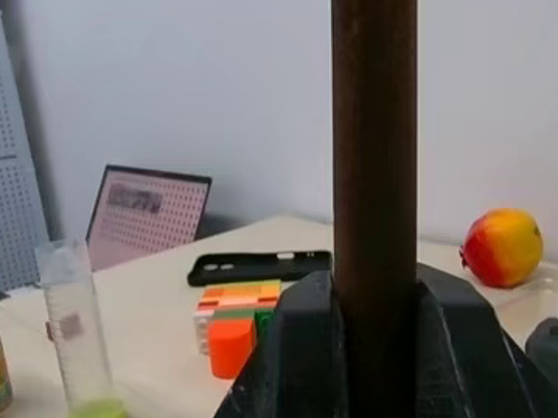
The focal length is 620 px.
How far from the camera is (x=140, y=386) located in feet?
1.387

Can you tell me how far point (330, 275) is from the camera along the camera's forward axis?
0.296ft

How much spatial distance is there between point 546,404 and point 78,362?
1.110ft

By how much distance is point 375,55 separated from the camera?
7.9 centimetres

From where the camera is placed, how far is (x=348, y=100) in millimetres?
81

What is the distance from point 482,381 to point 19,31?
1.355 meters

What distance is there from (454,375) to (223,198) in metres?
0.863

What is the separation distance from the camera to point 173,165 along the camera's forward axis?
3.256ft

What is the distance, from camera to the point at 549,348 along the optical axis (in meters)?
0.355

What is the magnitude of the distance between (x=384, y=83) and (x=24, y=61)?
1339 mm

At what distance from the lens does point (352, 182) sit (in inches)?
3.24

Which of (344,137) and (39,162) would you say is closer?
(344,137)

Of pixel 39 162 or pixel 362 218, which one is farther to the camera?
pixel 39 162

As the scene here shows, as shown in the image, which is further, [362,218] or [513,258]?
[513,258]

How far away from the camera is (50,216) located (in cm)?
136.9

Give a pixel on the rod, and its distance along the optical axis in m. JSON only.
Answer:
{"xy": [373, 95], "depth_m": 0.080}

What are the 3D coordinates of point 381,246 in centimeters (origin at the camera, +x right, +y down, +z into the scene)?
(1.4, 0.5, 8.2)

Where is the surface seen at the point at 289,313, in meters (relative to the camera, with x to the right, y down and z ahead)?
(0.001, 0.013, 0.076)
